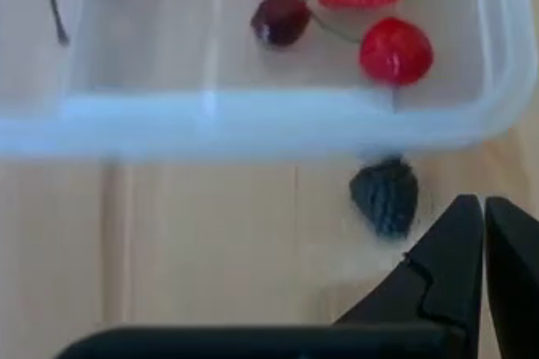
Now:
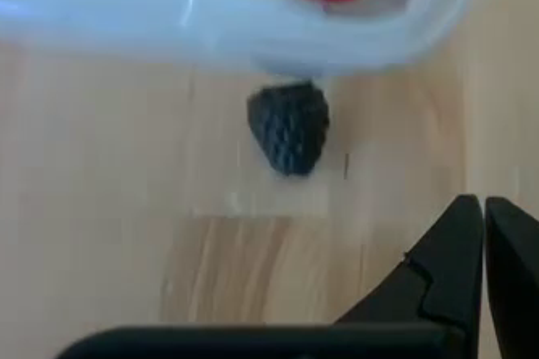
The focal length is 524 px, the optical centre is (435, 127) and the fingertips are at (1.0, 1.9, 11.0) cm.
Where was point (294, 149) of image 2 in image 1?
[396, 216]
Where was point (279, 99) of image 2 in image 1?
[378, 176]
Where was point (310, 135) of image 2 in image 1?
[407, 202]
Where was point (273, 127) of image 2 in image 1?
[378, 200]
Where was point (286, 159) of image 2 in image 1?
[389, 225]
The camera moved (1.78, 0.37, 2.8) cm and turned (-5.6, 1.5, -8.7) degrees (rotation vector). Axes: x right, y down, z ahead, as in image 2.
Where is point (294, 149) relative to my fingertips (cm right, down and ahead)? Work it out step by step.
In image 1: (396, 216)
Lens distortion: small
Corrected for the turn = (396, 216) rotated by (5.6, -1.5, 8.7) degrees = (374, 156)
Disparity in x = 374 - 294 = 80 px
Pixels from centre = 374 - 435 = -61 px
Depth = (focal length × move right - pixels from centre × move ahead) / disparity = (524 × 1.78 - (-61) × 2.8) / 80 = (932.72 - (-170.8)) / 80 = 1103.52 / 80 = 13.8 cm
Right of the camera = (x - centre x) × depth / focal length = (294 - 435) × 13.8 / 524 = -3.7 cm
Down from the camera = (y - centre y) × depth / focal length = (149 - 127) × 13.8 / 524 = 0.6 cm
Offset = (right, down, depth) - fingertips = (-3.7, 0.6, 13.8) - (1.0, 1.9, 11.0) = (-4.7, -1.3, 2.8) cm
Is that point where the fingertips would close? no
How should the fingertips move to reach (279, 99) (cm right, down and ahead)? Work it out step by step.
In image 1: (378, 176)
Lens distortion: small
Corrected for the turn = (378, 176) rotated by (5.6, -1.5, 8.7) degrees = (361, 115)
Disparity in x = 361 - 279 = 82 px
Pixels from centre = 361 - 435 = -74 px
Depth = (focal length × move right - pixels from centre × move ahead) / disparity = (524 × 1.78 - (-74) × 2.8) / 82 = (932.72 - (-207.2)) / 82 = 1139.92 / 82 = 13.9 cm
Right of the camera = (x - centre x) × depth / focal length = (279 - 435) × 13.9 / 524 = -4.1 cm
Down from the camera = (y - centre y) × depth / focal length = (99 - 127) × 13.9 / 524 = -0.7 cm
Offset = (right, down, depth) - fingertips = (-4.1, -0.7, 13.9) - (1.0, 1.9, 11.0) = (-5.1, -2.6, 2.9) cm
Is that point where the fingertips would close? no
